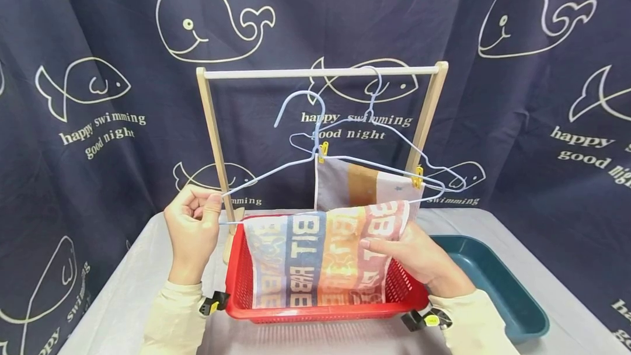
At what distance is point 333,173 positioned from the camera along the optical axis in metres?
0.678

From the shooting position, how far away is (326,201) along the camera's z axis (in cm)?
71.6

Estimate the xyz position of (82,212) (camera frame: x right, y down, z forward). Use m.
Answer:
(-0.507, 0.085, 0.551)

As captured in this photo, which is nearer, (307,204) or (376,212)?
(376,212)

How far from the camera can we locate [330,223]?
1.394ft

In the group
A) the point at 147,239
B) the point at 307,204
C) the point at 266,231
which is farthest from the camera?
the point at 307,204

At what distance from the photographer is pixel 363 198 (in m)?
0.657

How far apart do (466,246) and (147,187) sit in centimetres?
84.2

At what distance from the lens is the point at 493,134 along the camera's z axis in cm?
71.8

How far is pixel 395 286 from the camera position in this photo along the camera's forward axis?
0.556 metres

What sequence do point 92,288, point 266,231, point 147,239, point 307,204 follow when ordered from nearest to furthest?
1. point 266,231
2. point 92,288
3. point 147,239
4. point 307,204

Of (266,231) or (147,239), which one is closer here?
(266,231)

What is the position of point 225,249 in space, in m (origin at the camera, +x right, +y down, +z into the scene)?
(-0.226, 0.200, 0.667)

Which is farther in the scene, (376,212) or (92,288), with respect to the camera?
(92,288)

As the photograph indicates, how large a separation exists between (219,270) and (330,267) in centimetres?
30.2

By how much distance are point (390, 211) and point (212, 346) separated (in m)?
0.412

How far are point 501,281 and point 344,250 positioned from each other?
1.226 feet

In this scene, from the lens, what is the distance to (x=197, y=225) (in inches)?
13.52

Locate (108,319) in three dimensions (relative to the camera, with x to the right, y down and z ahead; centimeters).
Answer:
(-40.2, 30.8, 49.1)

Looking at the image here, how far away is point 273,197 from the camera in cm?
80.1

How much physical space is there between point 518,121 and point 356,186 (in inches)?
16.63

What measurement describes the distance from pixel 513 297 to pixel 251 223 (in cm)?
53.6

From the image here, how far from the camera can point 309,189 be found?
792 millimetres
